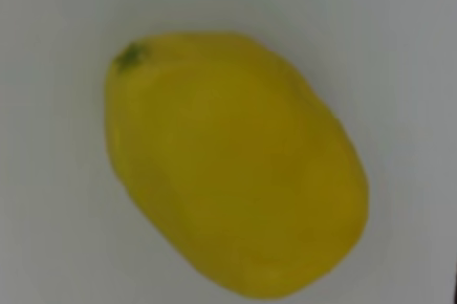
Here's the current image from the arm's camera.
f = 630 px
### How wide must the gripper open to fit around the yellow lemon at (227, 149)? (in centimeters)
6.0 centimeters

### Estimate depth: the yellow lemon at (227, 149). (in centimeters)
16.4 centimeters

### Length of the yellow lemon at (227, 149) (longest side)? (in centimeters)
8.5 centimeters

